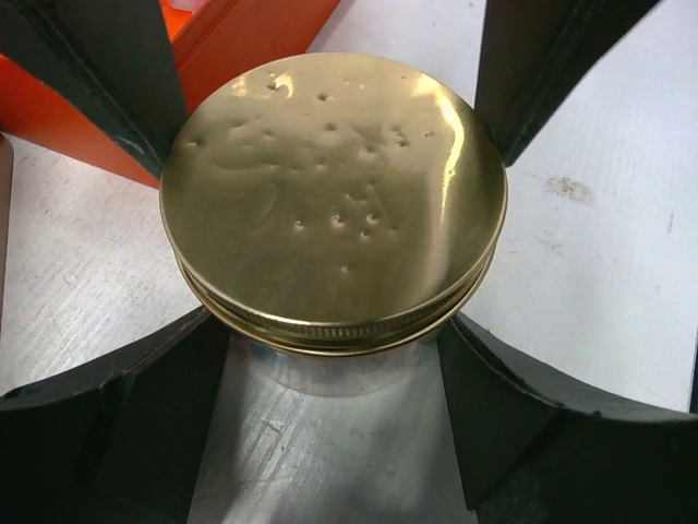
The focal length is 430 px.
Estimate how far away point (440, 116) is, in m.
0.106
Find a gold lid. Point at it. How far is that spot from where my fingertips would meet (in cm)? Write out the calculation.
Where the fingertips would meet: pixel (332, 316), depth ≈ 14.9 cm
Gold lid: pixel (333, 190), depth ≈ 9.6 cm
Forward = object depth − fingertip depth = 9.6 − 14.9 = -5.3 cm
Right of the fingertips ≈ 0.2 cm
Down from the fingertips ≈ -3.4 cm
Distance = √(forward² + right² + down²) = √((-5.3)² + 0.2² + (-3.4)²) = 6.3 cm
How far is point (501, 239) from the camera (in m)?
0.168
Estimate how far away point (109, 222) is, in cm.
17.0
